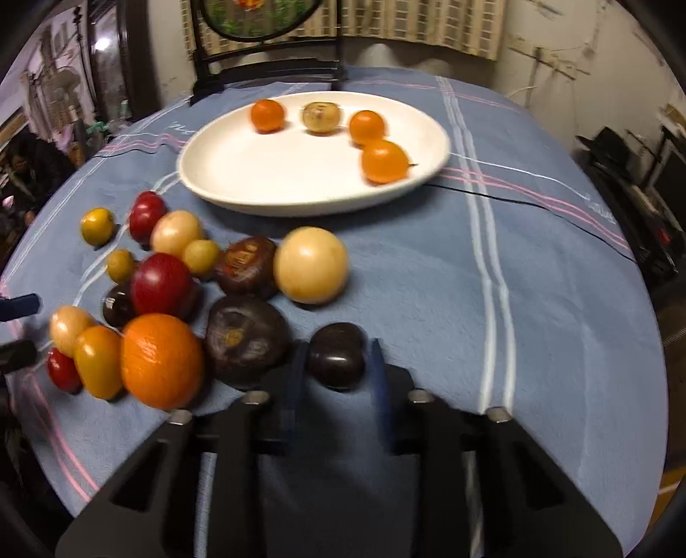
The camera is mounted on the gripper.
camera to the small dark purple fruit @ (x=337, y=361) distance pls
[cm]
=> Roughly 10.6 cm.
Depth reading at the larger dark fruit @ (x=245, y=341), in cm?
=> It's roughly 10.6 cm from the lens.
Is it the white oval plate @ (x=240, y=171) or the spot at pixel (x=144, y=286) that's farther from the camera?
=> the white oval plate @ (x=240, y=171)
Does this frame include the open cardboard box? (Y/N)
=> N
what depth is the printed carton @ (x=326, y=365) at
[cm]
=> This image doesn't seem to have a printed carton in it.
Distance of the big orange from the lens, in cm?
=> I'd say 8.6 cm.
